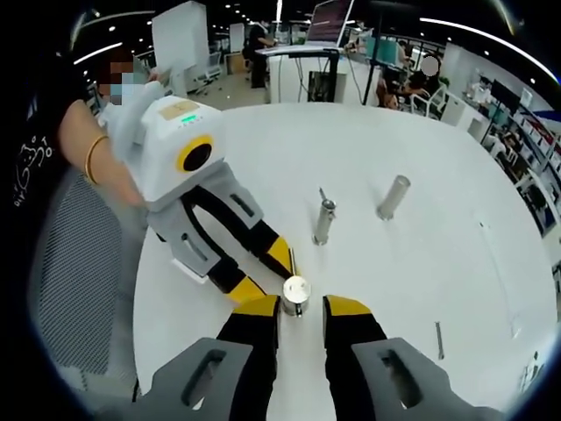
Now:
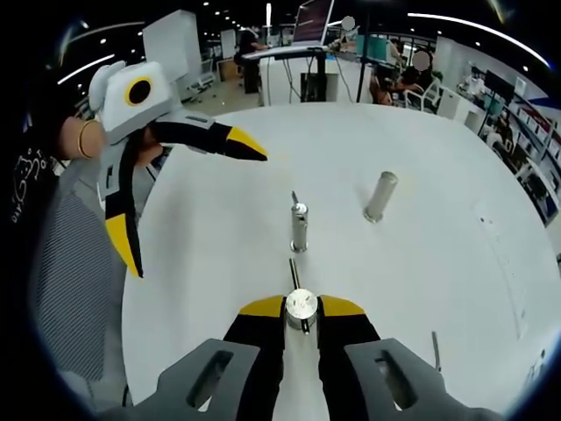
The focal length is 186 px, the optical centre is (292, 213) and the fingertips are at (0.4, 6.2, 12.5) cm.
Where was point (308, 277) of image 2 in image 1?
[326, 268]
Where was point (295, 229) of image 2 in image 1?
[321, 222]
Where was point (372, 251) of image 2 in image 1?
[383, 247]
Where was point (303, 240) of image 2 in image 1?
[325, 233]
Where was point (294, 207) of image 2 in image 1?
[325, 202]
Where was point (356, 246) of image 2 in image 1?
[369, 241]
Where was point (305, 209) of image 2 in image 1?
[333, 204]
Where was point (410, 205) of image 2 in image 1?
[418, 207]
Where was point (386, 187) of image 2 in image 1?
[399, 190]
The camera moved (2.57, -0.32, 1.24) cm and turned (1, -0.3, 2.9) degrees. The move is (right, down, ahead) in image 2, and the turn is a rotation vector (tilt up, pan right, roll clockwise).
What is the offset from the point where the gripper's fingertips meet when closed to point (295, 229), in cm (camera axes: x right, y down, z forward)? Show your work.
Match in image 1: (321, 222)
Lens distortion: small
Without the rotation = (321, 222) rotated by (-1, 0.3, -2.9) degrees = (323, 224)
Parallax in x = 323 - 295 = 28 px
Pixels from centre = 323 - 292 = 31 px
Depth = (focal length * move right - pixels from centre * move ahead) / parallax = (186 * 2.57 - 31 * 1.24) / 28 = (478.02 - 38.44) / 28 = 439.58 / 28 = 15.7 cm
Right of the camera = (x - centre x) * depth / focal length = (295 - 292) * 15.7 / 186 = 0.3 cm
Down from the camera = (y - centre y) * depth / focal length = (229 - 213) * 15.7 / 186 = 1.4 cm
Offset = (right, down, depth) - fingertips = (0.3, 1.4, 15.7) - (0.4, 6.2, 12.5) = (-0.1, -4.8, 3.2) cm
Between the fingers? no
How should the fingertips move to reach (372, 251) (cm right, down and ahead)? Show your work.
Match in image 1: (383, 247)
Lens distortion: too large to triangulate
Depth by eye ~ 19.2 cm
Right of the camera ~ 8.9 cm
Down from the camera ~ 4.2 cm
Offset = (right, down, depth) - fingertips = (8.9, 4.2, 19.2) - (0.4, 6.2, 12.5) = (8.5, -2.0, 6.7) cm
Between the fingers? no
